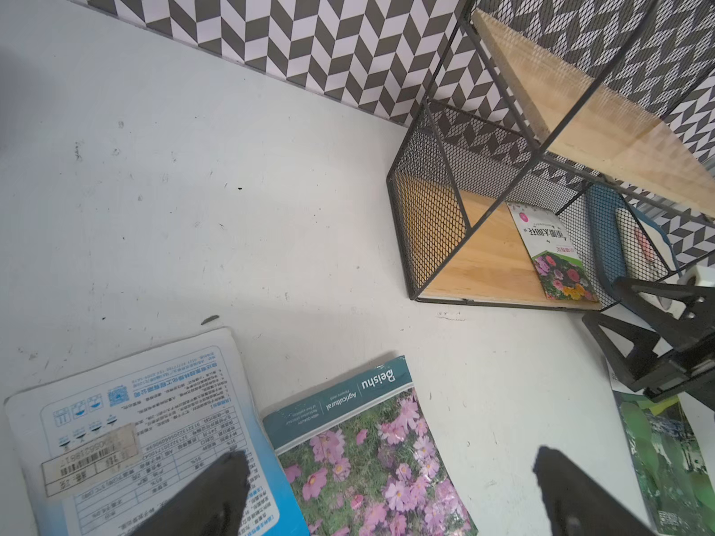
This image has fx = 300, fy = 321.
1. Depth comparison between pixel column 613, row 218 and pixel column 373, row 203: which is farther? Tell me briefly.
Pixel column 613, row 218 is further.
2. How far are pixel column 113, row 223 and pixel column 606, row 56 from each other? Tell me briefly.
Close to 599mm.
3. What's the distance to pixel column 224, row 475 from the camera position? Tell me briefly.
Somewhere near 79mm.
